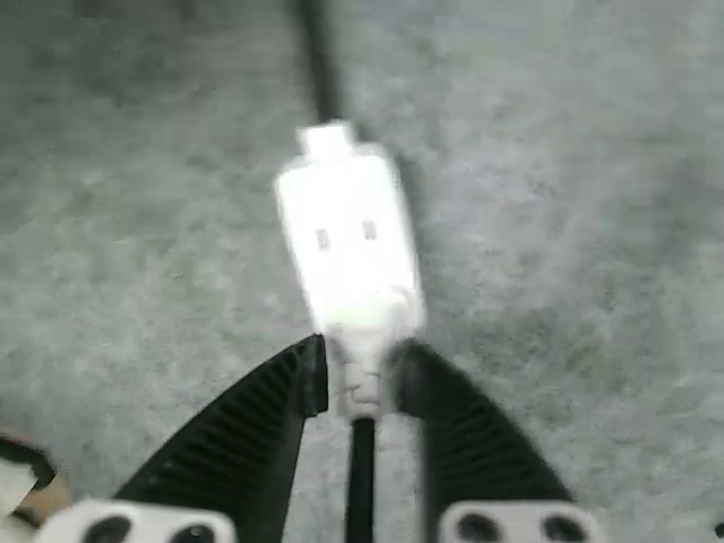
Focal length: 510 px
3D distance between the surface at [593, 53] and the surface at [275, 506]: 0.132m.
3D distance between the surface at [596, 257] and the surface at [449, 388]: 0.079m.
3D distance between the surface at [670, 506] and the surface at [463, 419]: 0.171m.
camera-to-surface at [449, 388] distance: 0.112m.
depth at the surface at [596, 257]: 0.161m.
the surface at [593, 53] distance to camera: 0.135m.
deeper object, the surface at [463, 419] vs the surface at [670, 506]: The surface at [670, 506].
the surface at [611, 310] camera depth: 0.169m.
